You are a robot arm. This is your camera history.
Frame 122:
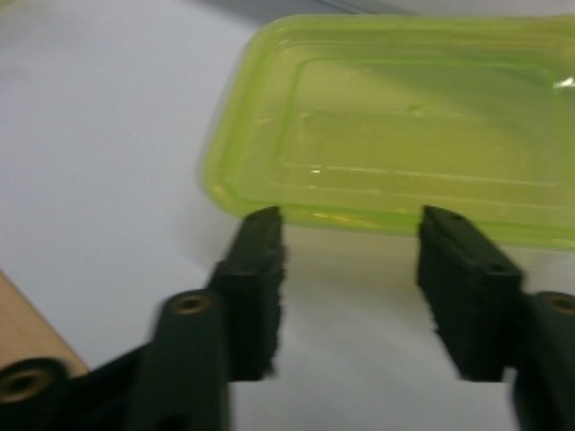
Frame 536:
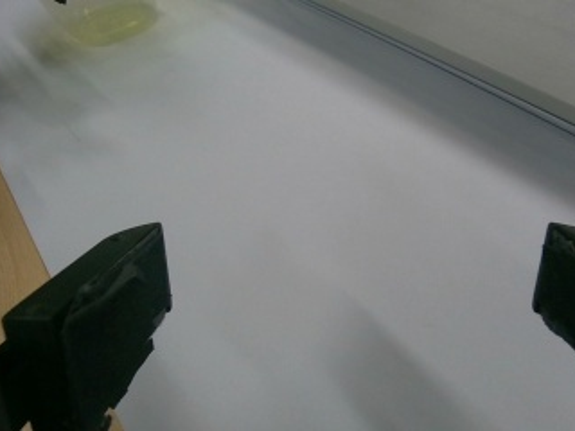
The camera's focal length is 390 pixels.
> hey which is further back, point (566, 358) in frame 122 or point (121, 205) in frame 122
point (121, 205) in frame 122
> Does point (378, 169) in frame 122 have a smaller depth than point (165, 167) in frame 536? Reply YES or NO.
YES
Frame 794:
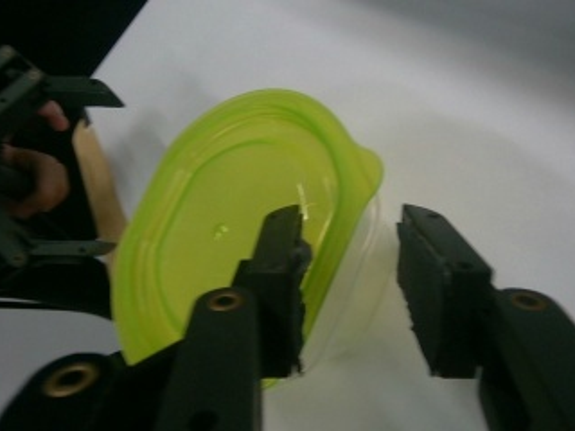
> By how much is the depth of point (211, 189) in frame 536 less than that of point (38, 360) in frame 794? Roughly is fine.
9 centimetres
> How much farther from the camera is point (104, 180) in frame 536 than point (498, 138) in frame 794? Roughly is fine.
8 centimetres
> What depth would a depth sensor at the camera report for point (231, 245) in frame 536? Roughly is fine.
19 centimetres
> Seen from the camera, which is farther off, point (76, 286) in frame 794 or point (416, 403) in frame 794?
point (76, 286) in frame 794
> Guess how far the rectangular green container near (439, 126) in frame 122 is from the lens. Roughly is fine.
20 centimetres
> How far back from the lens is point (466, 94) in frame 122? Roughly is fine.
21 centimetres
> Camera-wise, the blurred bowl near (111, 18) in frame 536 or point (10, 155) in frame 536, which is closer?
point (10, 155) in frame 536
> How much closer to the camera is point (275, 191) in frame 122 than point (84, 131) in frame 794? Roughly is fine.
19 centimetres
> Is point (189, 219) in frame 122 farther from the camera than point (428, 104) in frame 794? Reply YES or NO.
YES
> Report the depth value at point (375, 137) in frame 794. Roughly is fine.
18 centimetres
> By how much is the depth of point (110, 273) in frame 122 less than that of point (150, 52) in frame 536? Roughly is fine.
11 centimetres
